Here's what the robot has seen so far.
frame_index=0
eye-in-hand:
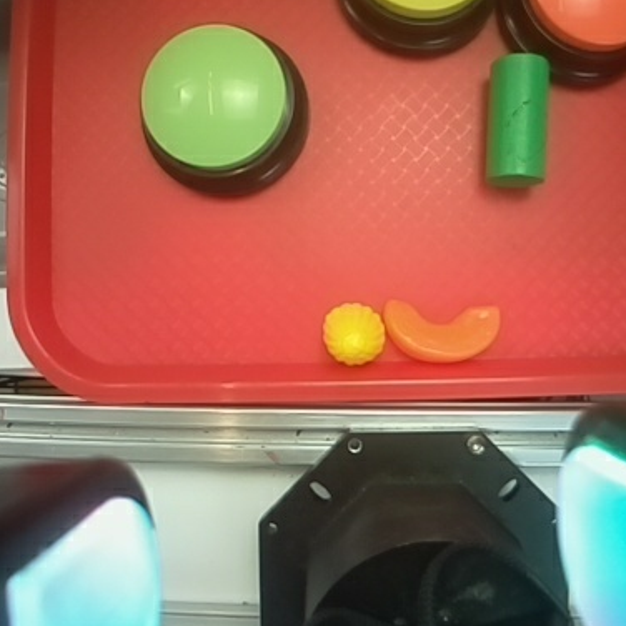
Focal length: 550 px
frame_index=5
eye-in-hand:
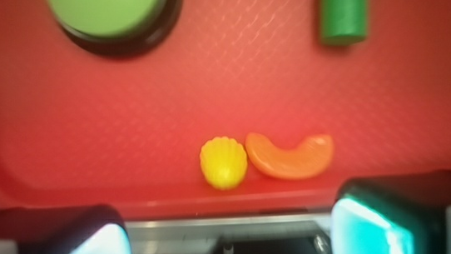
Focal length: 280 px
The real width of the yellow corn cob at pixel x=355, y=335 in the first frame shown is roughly 30 millimeters.
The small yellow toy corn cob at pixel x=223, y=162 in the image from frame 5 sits 162 millimeters from the camera.
